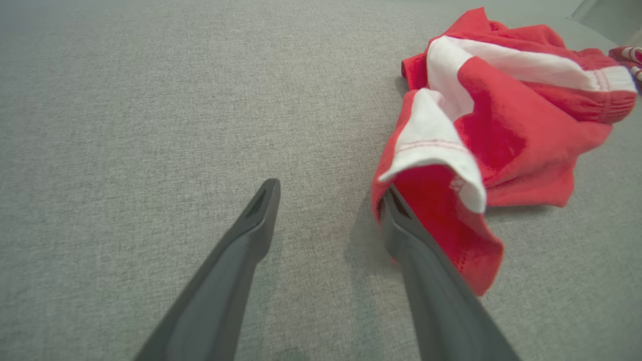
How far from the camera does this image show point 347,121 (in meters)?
0.187

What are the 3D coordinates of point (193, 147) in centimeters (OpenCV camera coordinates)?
(-8.4, -1.6, 16.0)

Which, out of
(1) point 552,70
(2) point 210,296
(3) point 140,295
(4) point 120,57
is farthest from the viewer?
(4) point 120,57

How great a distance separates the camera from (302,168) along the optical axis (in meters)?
0.161

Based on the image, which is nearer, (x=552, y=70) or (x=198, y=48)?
(x=552, y=70)

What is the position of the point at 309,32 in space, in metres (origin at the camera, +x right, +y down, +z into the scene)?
(-0.013, -0.147, 0.254)

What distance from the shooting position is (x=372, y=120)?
0.625 feet

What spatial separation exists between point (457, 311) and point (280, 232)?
9.8 centimetres

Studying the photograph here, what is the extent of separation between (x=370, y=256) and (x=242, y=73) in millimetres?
173

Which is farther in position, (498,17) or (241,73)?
(498,17)

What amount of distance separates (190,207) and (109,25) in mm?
235

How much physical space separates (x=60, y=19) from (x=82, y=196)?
24.0 centimetres

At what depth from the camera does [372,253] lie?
140 mm

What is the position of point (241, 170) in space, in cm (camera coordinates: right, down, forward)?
(-5.1, -0.1, 15.5)

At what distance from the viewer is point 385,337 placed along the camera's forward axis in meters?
0.123

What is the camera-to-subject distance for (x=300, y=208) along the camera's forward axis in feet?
0.483

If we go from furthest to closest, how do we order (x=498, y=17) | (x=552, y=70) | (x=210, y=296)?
(x=498, y=17), (x=552, y=70), (x=210, y=296)

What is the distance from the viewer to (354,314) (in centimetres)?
12.5

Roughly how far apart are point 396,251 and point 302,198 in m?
0.078

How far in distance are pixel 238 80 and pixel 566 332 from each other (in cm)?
28.2

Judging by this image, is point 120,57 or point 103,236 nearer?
point 103,236

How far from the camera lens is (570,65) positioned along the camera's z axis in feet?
0.482

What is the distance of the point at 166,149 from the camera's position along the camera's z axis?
157 millimetres
